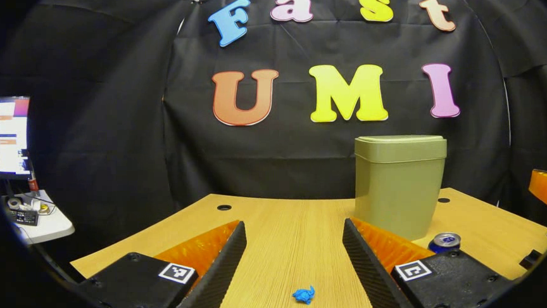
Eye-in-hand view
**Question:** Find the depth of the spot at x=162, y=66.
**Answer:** ~85.6 centimeters

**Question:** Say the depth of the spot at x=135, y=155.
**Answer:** ~75.3 centimeters

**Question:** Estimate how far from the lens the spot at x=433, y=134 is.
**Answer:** ~68.1 centimeters

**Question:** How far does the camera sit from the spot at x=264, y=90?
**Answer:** ~81.7 centimeters

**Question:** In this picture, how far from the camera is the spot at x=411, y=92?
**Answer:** ~71.7 centimeters

